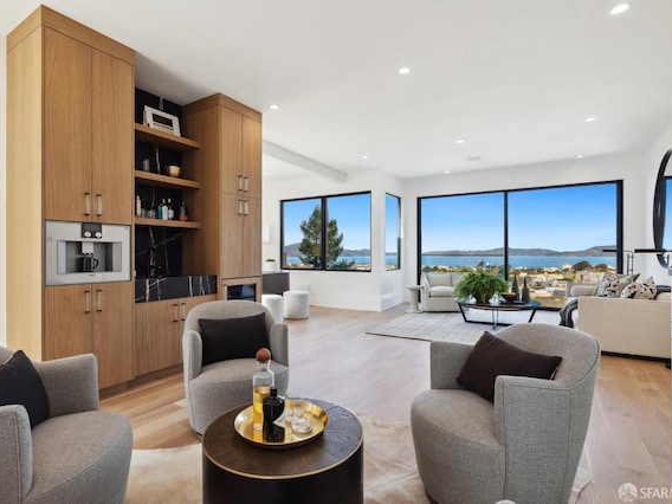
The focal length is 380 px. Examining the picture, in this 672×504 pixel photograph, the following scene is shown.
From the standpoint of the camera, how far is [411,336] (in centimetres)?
528

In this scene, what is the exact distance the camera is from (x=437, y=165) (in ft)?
24.7

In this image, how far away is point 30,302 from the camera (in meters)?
2.67

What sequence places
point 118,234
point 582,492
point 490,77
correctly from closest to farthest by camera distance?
point 582,492, point 118,234, point 490,77

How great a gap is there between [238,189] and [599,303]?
4352mm

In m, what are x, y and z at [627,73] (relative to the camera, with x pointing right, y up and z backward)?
(2.78, 1.70, -3.74)

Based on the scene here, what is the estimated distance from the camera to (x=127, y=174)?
3.17 metres

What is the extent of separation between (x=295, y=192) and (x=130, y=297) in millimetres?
5947

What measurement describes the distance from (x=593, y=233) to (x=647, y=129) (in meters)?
2.44

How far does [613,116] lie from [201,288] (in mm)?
5399

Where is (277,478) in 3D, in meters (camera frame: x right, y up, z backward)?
(-0.19, -0.75, -1.24)

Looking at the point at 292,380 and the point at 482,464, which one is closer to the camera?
the point at 482,464

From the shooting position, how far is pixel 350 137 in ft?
18.7

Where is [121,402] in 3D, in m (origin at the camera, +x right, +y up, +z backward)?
(-1.72, -1.20, -2.93)

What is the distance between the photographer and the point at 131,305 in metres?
3.19

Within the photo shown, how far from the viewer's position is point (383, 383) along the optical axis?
3.45m

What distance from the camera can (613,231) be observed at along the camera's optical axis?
23.6 feet

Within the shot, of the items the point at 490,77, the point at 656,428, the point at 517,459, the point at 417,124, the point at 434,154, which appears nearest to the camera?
the point at 517,459

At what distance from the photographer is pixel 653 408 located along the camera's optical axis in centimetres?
297

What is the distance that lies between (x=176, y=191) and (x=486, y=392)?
149 inches

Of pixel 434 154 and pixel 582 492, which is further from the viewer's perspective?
pixel 434 154

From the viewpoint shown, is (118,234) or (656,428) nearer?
(656,428)

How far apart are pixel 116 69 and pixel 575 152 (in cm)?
696
